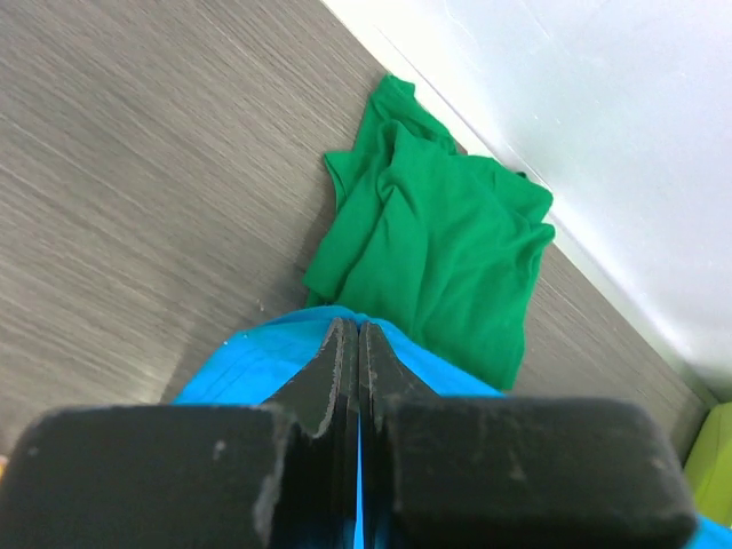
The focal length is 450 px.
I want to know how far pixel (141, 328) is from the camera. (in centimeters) 28.7 centimeters.
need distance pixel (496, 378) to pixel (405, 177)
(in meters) 0.189 meters.
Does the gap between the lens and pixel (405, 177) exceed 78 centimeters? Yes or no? No.
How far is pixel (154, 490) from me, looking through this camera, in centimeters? 3.0 centimeters.
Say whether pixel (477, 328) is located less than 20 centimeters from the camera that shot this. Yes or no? No.
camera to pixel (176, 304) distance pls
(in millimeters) 298 millimeters.
